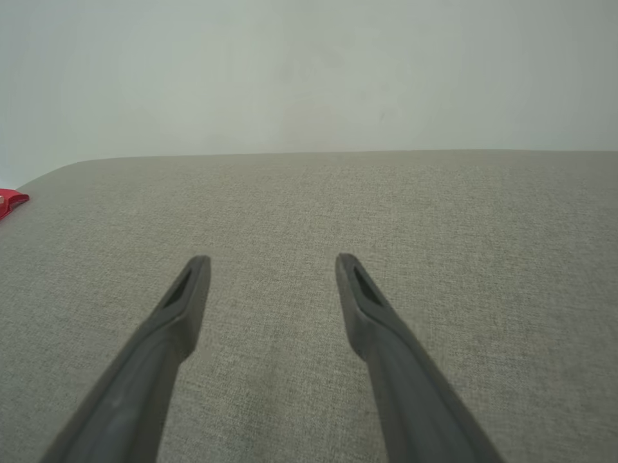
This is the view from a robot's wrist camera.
**I want to know how far point (429, 314) is from the camera. Give it in centimeters. No need to be exact.**
18

**Does the camera see point (120, 373) at a greater distance than point (131, 60)? Answer yes or no.**
No.

**What distance separates point (443, 211) from the camera, in centimeters? No need to be exact.**
25

